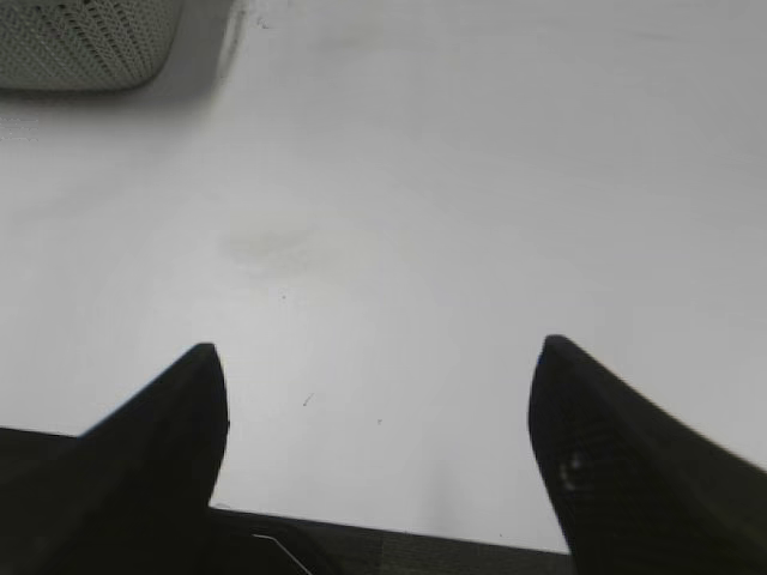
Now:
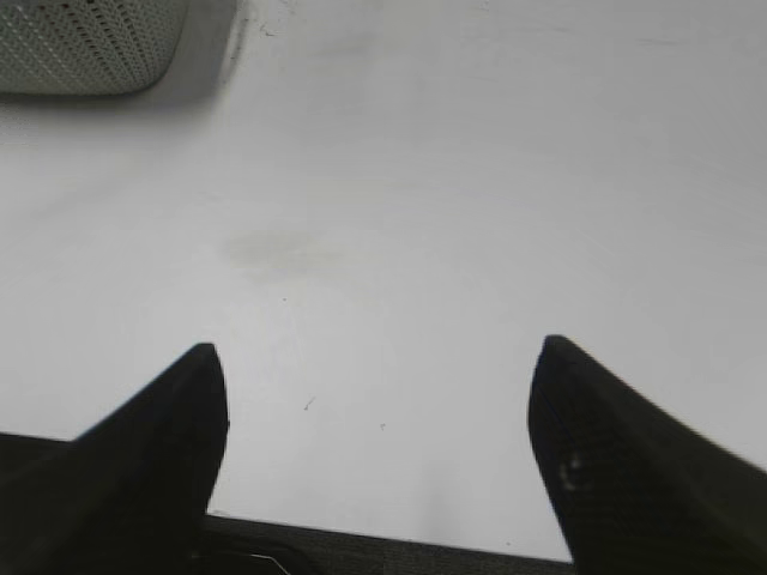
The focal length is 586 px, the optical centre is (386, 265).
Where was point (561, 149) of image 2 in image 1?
[558, 144]
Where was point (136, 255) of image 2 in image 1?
[136, 252]
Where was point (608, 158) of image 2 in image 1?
[604, 154]
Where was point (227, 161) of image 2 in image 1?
[225, 157]
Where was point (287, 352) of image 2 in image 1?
[286, 349]
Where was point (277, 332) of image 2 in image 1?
[276, 329]
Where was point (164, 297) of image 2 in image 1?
[165, 294]
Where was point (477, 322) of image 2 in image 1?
[473, 319]
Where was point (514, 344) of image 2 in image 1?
[509, 340]
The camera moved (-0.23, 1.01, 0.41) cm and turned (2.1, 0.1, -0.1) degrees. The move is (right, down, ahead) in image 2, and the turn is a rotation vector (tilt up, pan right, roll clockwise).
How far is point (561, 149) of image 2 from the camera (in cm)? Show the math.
In image 1: (558, 144)
Lens distortion: small
With the camera's turn undone = (558, 144) rotated by (-2.1, -0.1, 0.1) degrees = (556, 167)
Parallax in y = 167 − 149 = 18 px
Pixels from centre = 167 − 265 = -98 px
Depth = (focal length × move down − pixels from centre × move ahead) / parallax = (586 × 1.01 − (-98) × 0.41) / 18 = (591.86 − (-40.18)) / 18 = 632.04 / 18 = 35.1 cm
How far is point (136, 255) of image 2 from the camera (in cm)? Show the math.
In image 1: (136, 252)
Lens distortion: small
With the camera's turn undone = (136, 252) rotated by (-2.1, -0.1, 0.1) degrees = (135, 273)
Parallax in y = 273 − 255 = 18 px
Pixels from centre = 273 − 265 = 8 px
Depth = (focal length × move down − pixels from centre × move ahead) / parallax = (586 × 1.01 − 8 × 0.41) / 18 = (591.86 − 3.28) / 18 = 588.58 / 18 = 32.7 cm
